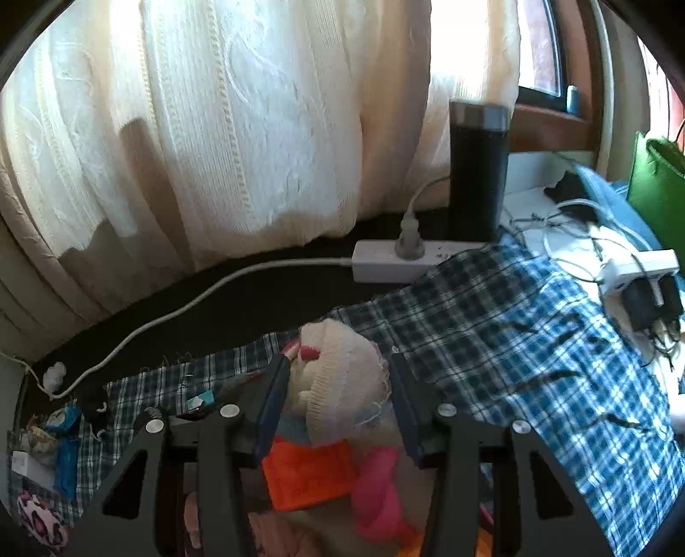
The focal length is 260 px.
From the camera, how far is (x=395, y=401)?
0.318ft

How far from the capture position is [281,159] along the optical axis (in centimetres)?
22.8

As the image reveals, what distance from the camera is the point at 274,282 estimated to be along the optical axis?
1.077ft

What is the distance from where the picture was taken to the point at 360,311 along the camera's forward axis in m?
0.272

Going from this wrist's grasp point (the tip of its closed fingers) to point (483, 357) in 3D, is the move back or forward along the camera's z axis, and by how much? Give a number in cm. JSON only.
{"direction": "forward", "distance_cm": 7.5}

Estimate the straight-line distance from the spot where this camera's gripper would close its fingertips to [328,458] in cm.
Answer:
5.9

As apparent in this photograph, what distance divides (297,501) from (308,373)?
0.084m

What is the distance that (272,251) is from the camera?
0.365 metres

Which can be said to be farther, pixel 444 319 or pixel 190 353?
pixel 190 353

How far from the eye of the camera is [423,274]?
273mm

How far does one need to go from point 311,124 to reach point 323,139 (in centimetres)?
2.3

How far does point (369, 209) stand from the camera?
1.087ft

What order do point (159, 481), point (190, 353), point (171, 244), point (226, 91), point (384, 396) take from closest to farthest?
point (159, 481)
point (384, 396)
point (226, 91)
point (190, 353)
point (171, 244)

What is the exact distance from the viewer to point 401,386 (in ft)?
0.305

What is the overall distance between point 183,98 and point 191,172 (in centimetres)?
8.4

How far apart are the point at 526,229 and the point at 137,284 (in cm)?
70.5

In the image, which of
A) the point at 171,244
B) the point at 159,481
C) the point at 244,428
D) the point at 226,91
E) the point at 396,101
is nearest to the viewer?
the point at 159,481

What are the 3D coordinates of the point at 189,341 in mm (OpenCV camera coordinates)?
(-184, 61, 286)

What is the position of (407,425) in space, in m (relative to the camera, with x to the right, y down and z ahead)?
(0.024, 0.045, 0.079)

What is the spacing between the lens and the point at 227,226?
28.7cm

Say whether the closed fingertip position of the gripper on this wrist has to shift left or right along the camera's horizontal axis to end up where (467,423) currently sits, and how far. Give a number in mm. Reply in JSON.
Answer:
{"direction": "right", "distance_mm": 40}

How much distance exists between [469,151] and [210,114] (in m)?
0.256

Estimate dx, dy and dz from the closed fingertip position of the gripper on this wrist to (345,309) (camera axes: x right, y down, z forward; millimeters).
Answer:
(7, -18, 148)

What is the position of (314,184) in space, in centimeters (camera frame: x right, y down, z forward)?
(-2.5, -11.6, 26.4)

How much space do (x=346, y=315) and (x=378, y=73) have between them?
11.17 inches

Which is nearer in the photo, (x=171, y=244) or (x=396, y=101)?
(x=396, y=101)
